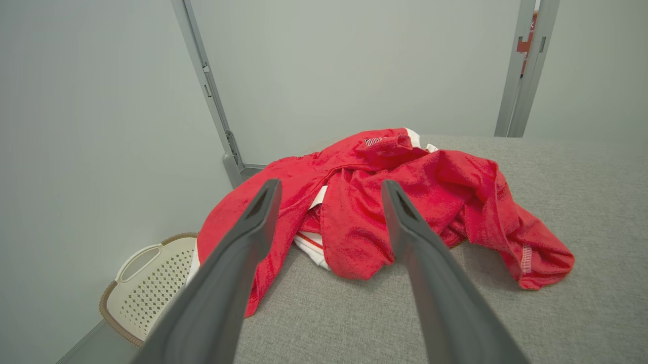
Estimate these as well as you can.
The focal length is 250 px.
**Question:** Work out how far the point at 289,324 is from the camera's viewpoint. A rough figure will do. Don't use digits.
**Answer:** twenty-one centimetres

**Question:** Give me the depth of the basket seen at 147,288. A rough figure will do. Don't use digits.
**Answer:** fifty-nine centimetres

**Question:** Which object has the greater depth, the garment seen at 358,216 or the point at 380,46?
**Answer:** the point at 380,46

**Question:** camera to the point at 472,69 distance pls
A rough figure will do. Don't use digits.
**Answer:** sixty-four centimetres

**Question:** Tell me the distance from the camera to the point at 374,41. A rough figure will do. Don't use digits.
**Answer:** sixty-eight centimetres

**Question:** Are the camera and the point at 177,212 more than 150 centimetres apart? Write 1 for yes and 0 for no.
**Answer:** 0

**Question:** What's the range from the camera to the point at 568,291? A rough figure will do. Don't use digits.
**Answer:** nineteen centimetres

**Question:** What's the distance between the basket seen at 147,288 and the garment seen at 358,216? A rough figure will do. Don't use digits.
**Answer:** sixty-four centimetres

